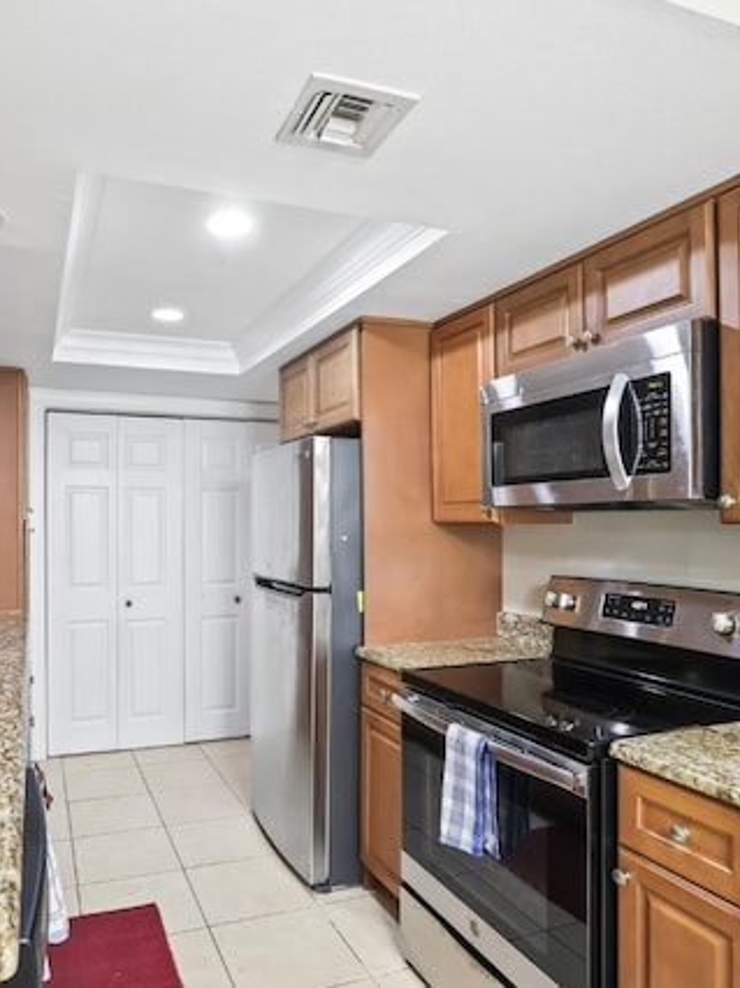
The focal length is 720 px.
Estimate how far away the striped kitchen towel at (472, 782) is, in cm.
186.2
